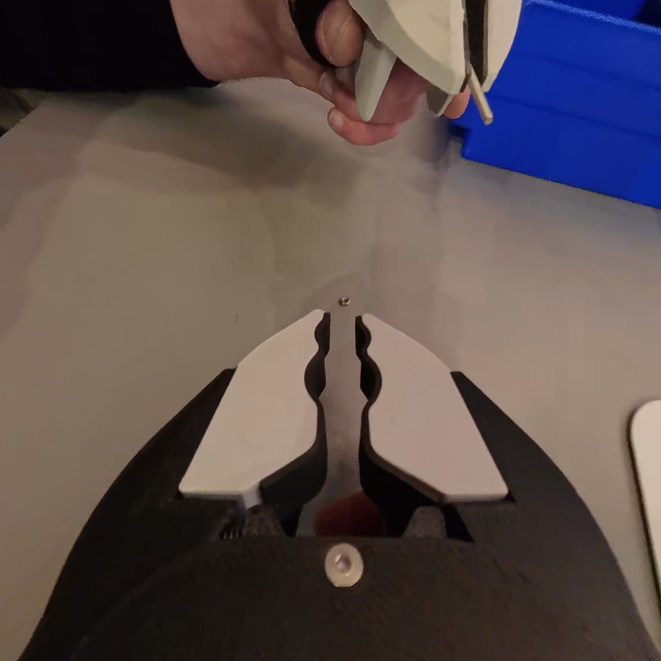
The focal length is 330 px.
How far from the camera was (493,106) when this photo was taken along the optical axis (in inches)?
9.13

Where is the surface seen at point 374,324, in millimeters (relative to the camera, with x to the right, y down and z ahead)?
(17, -2, 118)

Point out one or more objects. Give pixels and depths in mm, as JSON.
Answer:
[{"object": "tiny silver nut", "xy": [344, 301], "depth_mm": 200}, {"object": "blue bin", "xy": [611, 85], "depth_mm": 200}, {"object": "grey table", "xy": [165, 241], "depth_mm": 211}]

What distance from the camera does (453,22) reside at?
9.8 cm

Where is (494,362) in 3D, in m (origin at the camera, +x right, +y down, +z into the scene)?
(0.097, 0.019, 0.187)

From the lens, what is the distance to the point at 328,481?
15.2cm

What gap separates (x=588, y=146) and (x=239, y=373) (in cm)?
29.9

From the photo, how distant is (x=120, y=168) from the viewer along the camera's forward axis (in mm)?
238

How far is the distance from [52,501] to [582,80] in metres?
0.366

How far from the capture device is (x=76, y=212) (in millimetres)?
217

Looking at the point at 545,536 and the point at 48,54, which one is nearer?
the point at 545,536

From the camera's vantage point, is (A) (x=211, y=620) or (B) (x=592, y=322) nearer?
(A) (x=211, y=620)

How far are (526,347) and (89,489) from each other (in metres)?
0.237

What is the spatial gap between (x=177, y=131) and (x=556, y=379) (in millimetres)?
320

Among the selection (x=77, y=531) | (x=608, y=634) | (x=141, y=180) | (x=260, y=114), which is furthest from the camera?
(x=260, y=114)

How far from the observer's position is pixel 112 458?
15.2cm

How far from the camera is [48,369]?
169 millimetres

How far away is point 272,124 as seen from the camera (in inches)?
10.85
